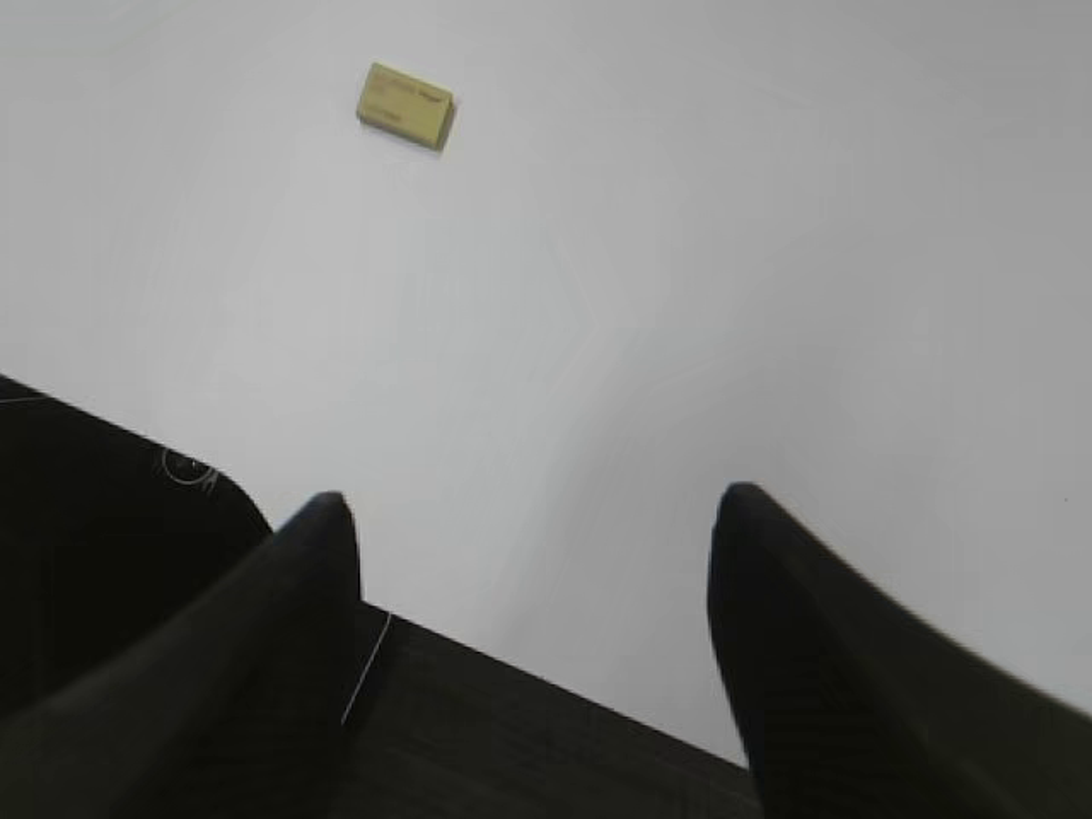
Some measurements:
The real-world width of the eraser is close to 0.8 inches.
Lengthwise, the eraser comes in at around 1.3 inches.
